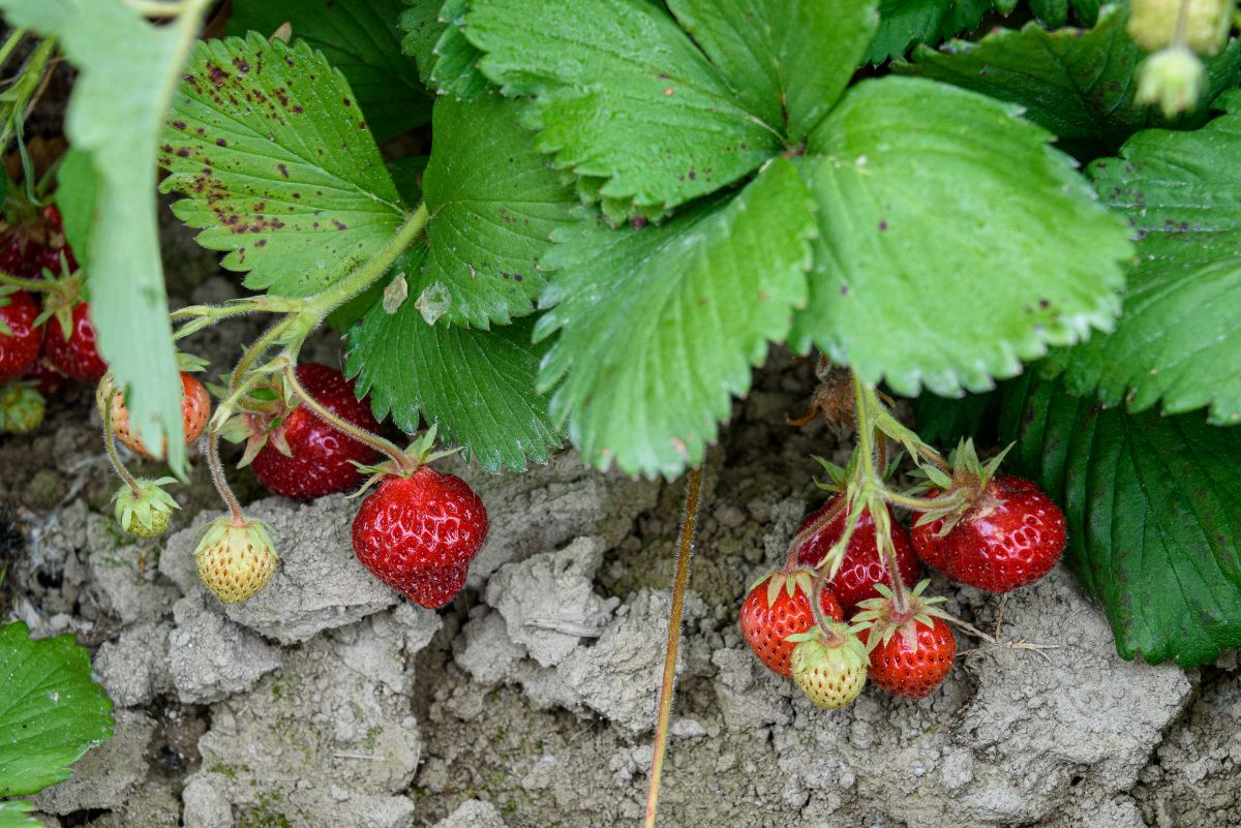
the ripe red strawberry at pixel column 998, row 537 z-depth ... 15.6 in
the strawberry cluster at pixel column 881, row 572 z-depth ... 16.2 in
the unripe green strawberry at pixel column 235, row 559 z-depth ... 16.2 in
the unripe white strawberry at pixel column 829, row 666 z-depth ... 15.3 in
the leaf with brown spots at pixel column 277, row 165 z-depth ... 16.7 in
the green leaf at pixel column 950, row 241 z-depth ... 13.9 in
